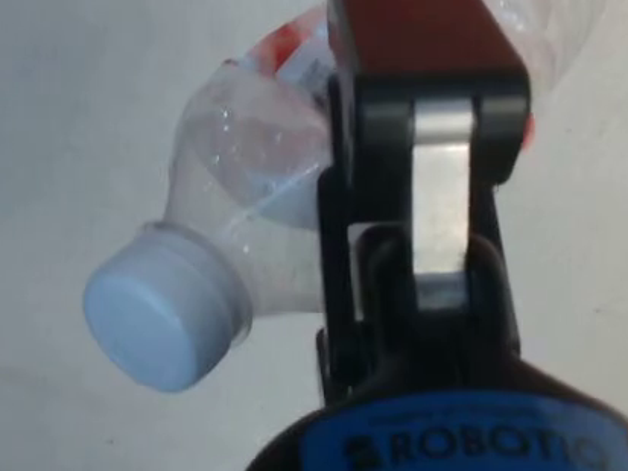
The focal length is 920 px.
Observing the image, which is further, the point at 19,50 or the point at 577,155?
the point at 577,155

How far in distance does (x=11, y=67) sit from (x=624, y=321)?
1.424 feet

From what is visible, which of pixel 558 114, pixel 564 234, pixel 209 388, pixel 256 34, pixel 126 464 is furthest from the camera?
pixel 126 464

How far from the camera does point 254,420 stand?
2.370ft

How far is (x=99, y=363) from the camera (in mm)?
667

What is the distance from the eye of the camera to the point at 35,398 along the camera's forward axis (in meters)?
0.696

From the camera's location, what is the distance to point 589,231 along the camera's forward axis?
1.938ft

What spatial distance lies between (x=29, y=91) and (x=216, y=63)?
10.5cm

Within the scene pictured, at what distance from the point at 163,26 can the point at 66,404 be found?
349 mm

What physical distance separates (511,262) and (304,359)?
0.165 metres

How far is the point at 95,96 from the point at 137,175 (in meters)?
0.059

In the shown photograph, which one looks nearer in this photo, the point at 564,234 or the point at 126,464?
the point at 564,234

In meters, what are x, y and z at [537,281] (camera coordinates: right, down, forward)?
(0.147, 0.031, 0.621)

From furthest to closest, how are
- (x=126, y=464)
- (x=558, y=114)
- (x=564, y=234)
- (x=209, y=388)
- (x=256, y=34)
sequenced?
(x=126, y=464) → (x=209, y=388) → (x=564, y=234) → (x=558, y=114) → (x=256, y=34)

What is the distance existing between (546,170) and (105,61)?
0.261 metres

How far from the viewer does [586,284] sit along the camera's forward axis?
24.61 inches

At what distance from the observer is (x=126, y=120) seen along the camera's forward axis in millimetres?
516

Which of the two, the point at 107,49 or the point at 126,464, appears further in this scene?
the point at 126,464

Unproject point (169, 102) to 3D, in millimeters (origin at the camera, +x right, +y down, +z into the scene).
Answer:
(-80, -74, 508)

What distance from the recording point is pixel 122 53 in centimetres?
48.6

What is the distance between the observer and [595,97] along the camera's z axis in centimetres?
51.9

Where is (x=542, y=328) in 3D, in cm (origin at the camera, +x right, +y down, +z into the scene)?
(15.8, 6.5, 65.5)

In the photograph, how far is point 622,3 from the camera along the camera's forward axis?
479 mm
